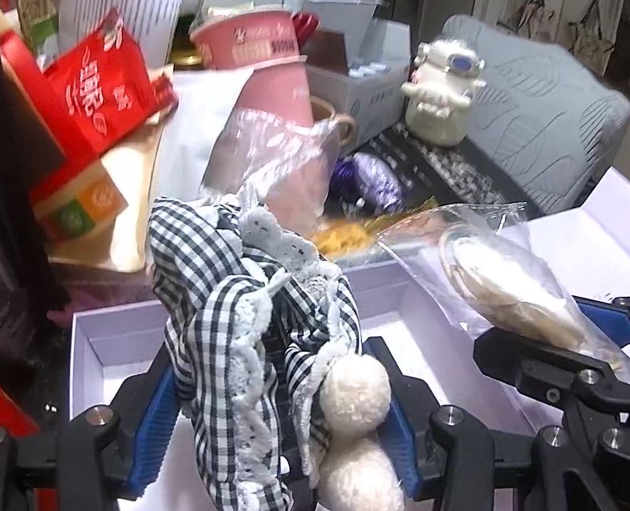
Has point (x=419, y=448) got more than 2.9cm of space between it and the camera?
yes
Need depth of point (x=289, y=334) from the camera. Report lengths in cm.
I'd estimate 9.9cm.
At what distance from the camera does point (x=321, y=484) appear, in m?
0.079m.
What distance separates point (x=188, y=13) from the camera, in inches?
Roughly 12.0in from the viewpoint.
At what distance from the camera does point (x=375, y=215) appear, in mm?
359mm or so.
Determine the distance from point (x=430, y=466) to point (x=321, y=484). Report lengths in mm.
Best guess: 27mm.
